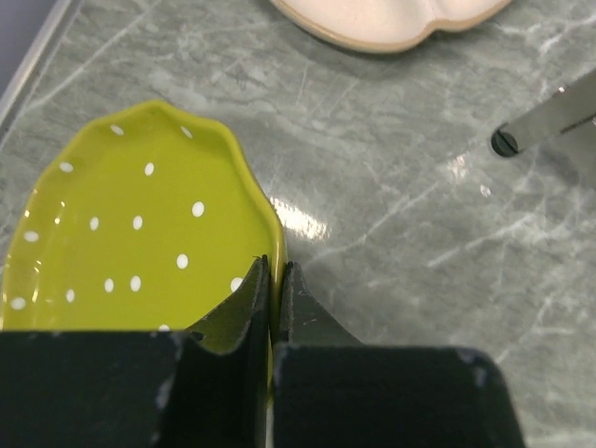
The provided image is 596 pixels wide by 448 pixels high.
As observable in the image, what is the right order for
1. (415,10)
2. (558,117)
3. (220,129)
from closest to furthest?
1. (220,129)
2. (558,117)
3. (415,10)

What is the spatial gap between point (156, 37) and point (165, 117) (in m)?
0.122

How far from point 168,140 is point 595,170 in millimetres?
237

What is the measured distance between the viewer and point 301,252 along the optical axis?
257mm

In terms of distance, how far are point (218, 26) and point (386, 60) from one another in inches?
4.94

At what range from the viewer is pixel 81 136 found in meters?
0.207

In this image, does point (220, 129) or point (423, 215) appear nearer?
point (220, 129)

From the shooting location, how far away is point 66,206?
22.0 cm

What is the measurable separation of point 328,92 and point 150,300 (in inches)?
7.19

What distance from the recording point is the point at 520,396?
0.814ft

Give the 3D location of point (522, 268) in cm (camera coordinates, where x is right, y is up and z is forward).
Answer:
(15.6, -3.1, 25.5)

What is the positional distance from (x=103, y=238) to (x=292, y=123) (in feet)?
0.472

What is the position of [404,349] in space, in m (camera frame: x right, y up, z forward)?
(0.010, -0.011, 0.033)

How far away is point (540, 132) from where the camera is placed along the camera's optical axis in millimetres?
227

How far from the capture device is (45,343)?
0.110 ft

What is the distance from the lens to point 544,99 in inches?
10.42

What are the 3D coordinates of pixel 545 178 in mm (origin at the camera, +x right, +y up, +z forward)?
(175, 32, 260)

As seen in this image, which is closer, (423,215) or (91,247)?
(91,247)

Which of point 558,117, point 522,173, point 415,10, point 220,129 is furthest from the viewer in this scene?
point 522,173

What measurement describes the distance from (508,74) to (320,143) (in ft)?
0.477

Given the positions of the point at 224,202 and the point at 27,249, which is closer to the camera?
the point at 224,202

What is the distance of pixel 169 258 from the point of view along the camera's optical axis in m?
0.184

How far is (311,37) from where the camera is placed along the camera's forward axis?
0.270m
